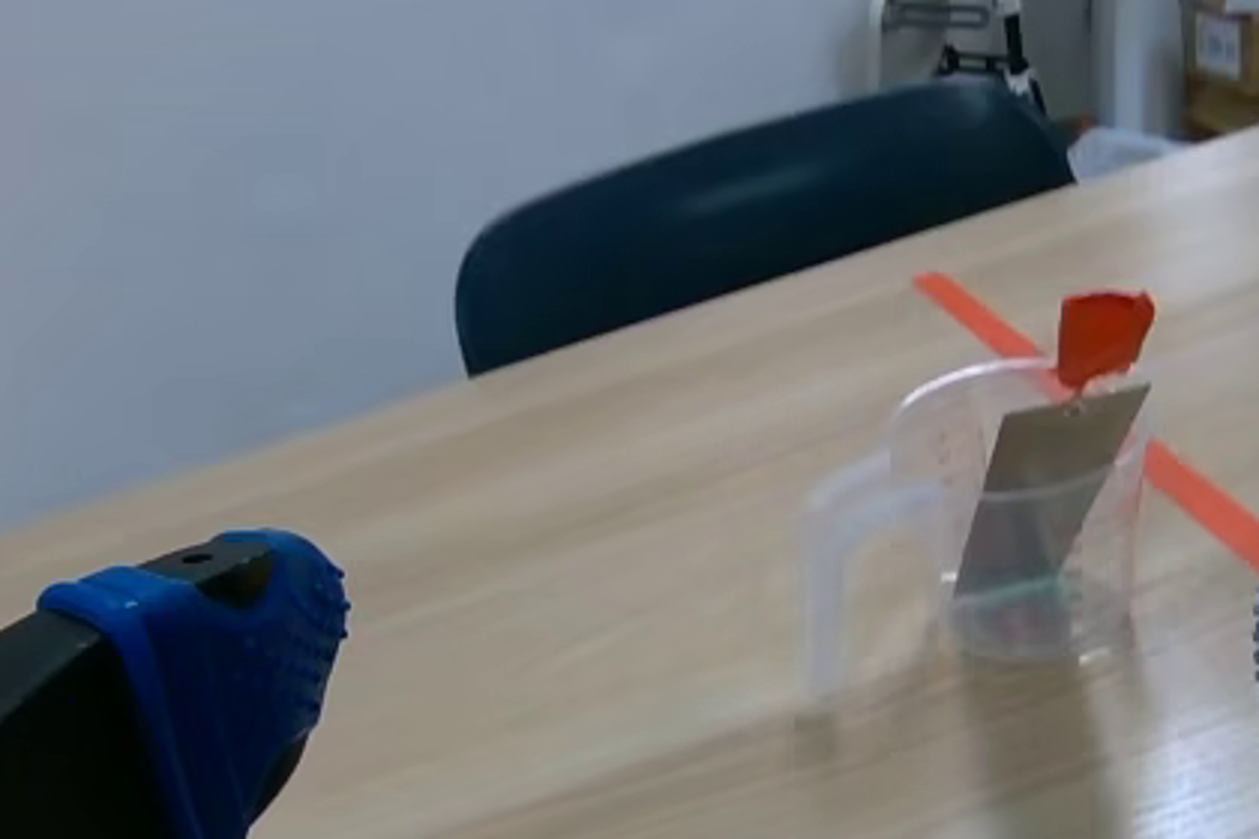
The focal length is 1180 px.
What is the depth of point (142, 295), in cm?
84.6
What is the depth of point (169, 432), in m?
0.872
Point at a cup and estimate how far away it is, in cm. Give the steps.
Pixel: (1047, 594)
Edges: (804, 530), (1133, 522)
Apparent size = √((1133 - 804)² + (530 - 522)²) = 329 px
True size ≈ 11.1 cm
Distance = focal length · true size / apparent size = 1180 · 11.1 / 329 = 39.8 cm
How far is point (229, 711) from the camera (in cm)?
9.6
